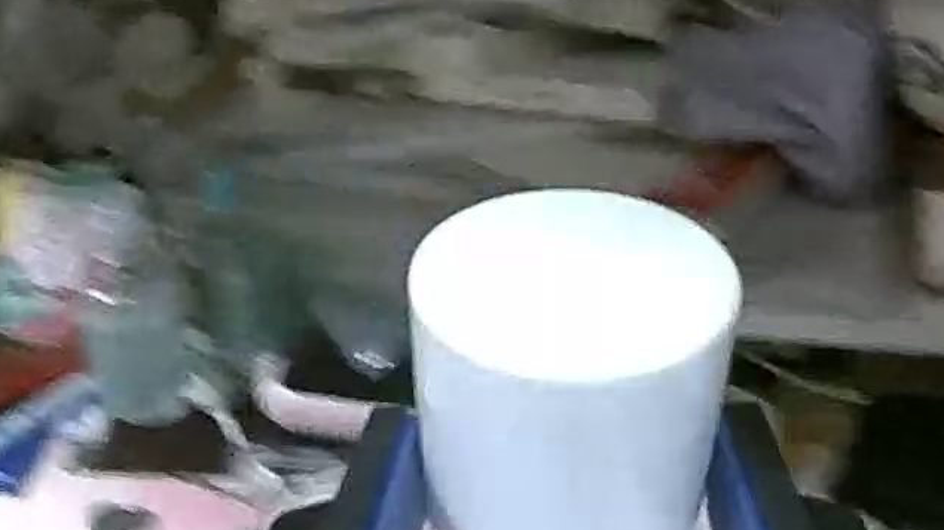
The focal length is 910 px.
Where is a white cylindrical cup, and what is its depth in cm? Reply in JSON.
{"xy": [570, 321], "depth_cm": 9.8}
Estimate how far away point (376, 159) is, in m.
0.431
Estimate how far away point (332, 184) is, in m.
0.443
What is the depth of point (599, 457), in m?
0.095
